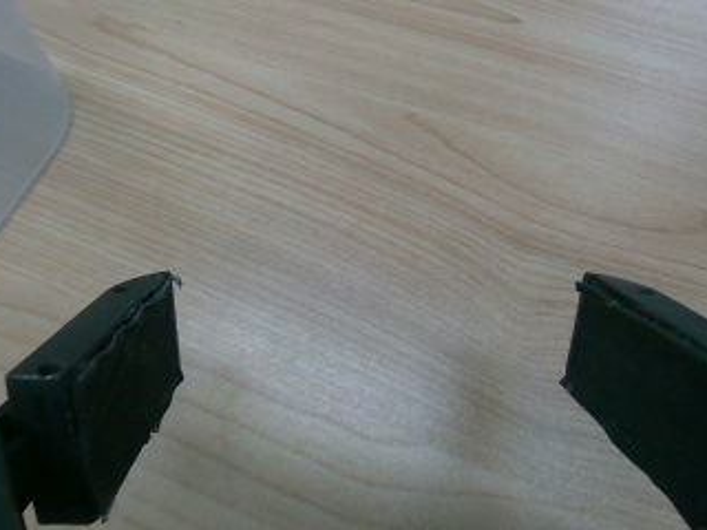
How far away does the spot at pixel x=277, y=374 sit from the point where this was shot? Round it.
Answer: 5 in.
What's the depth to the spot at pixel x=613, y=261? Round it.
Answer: 6 in.
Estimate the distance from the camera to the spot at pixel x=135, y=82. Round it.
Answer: 6 in.
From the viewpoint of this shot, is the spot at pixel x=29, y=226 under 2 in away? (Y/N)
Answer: N.
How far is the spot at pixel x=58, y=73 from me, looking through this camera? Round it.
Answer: 6 in.
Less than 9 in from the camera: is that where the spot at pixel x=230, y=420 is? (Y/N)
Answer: Y.
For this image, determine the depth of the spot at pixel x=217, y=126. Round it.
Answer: 6 in.
